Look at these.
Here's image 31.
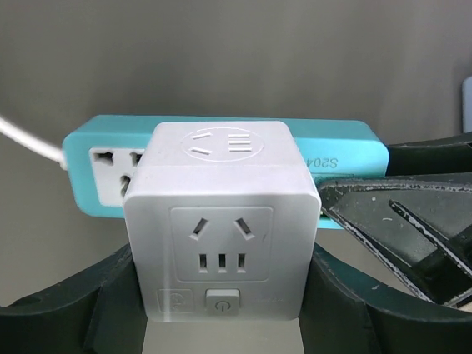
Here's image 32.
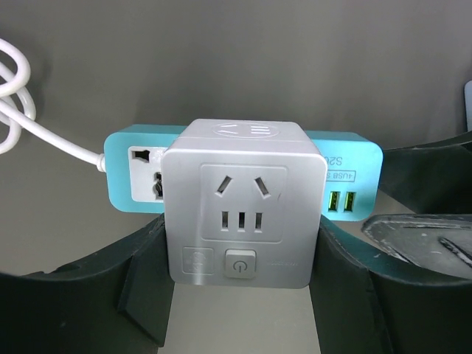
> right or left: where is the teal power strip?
right
